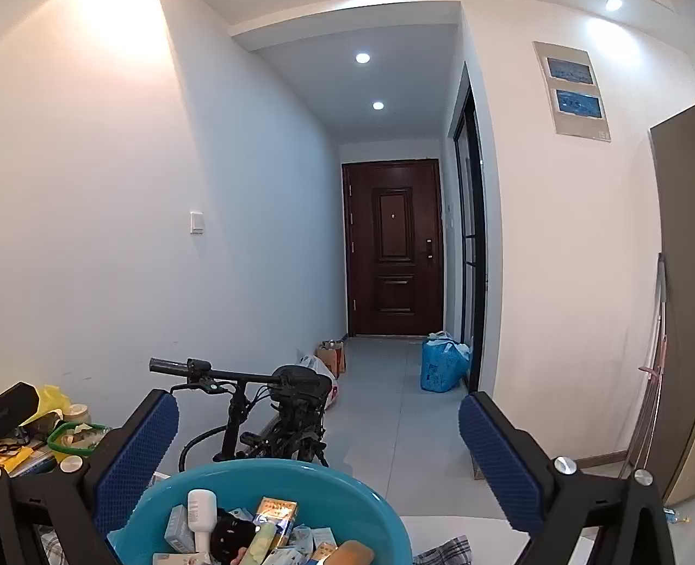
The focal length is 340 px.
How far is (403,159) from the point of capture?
387.4 centimetres

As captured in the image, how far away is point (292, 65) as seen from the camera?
1.988 metres

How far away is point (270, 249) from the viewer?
203.7 cm

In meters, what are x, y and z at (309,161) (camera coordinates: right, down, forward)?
(-0.315, -1.063, 2.789)

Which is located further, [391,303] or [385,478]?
[391,303]

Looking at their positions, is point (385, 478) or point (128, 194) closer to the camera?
point (128, 194)

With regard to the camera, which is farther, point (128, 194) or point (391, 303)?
point (391, 303)

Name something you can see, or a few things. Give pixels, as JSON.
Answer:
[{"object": "bike", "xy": [264, 411]}]

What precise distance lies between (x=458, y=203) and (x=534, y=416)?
2172 mm

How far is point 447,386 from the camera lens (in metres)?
2.504

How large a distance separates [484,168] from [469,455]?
4.993ft

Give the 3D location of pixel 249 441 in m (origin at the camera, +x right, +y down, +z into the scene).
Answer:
(-0.404, 0.671, 1.257)

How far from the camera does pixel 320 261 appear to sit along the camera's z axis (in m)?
3.092

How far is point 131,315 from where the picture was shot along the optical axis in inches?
36.67

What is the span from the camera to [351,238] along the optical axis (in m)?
4.120

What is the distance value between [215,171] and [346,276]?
9.316 ft

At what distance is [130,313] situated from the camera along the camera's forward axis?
3.056 feet

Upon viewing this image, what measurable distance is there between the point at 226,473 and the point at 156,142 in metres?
1.132
